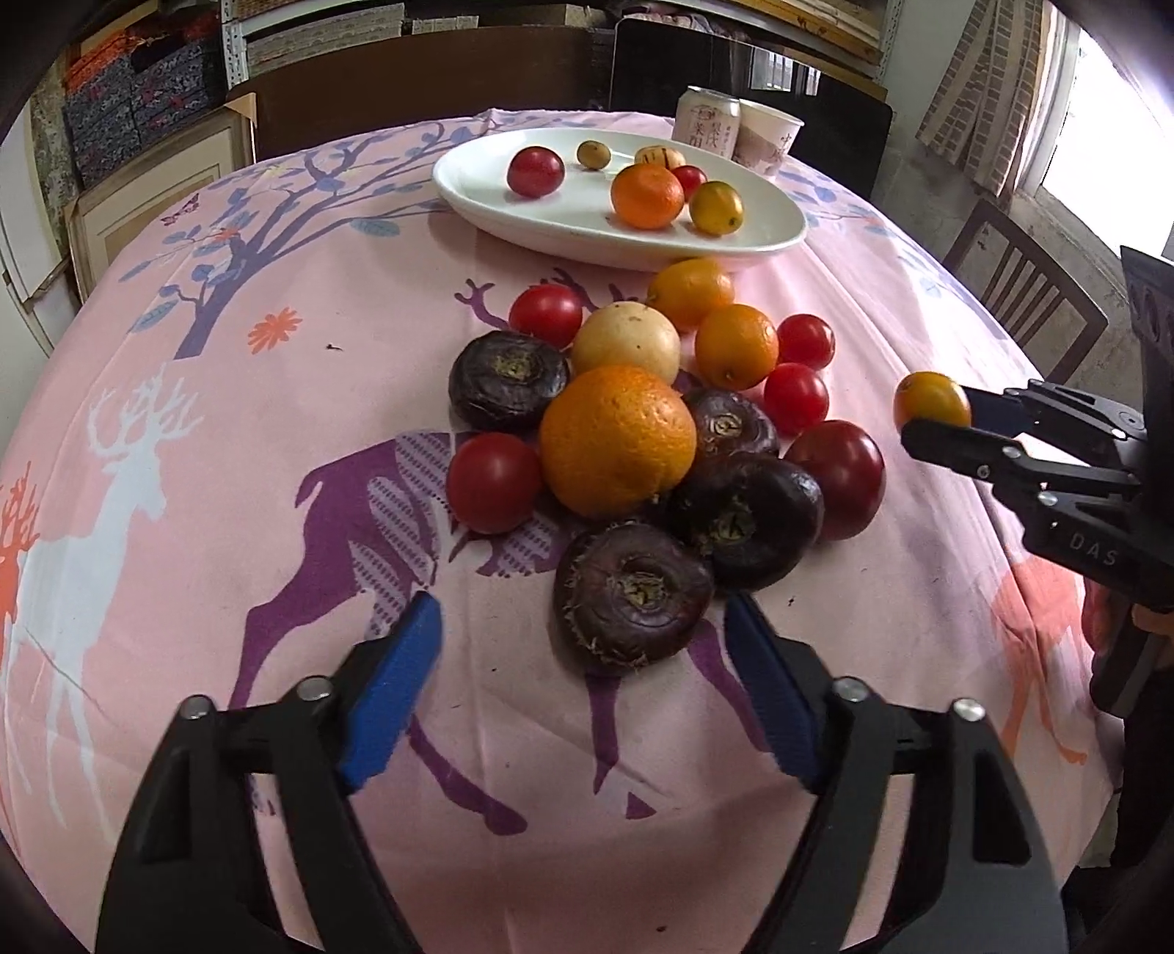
To close the gap between the small red tomato near (x=495, y=472) and the paper cup by moving only the paper cup, which way should the arm slide it in the image, right or left? Answer in JSON.
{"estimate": "left"}

If the small red tomato near (x=495, y=472) were nudged slightly to the right from the camera's view, would the small red tomato near (x=495, y=472) and the paper cup end up further apart or closer together? Answer in JSON.
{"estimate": "closer together"}

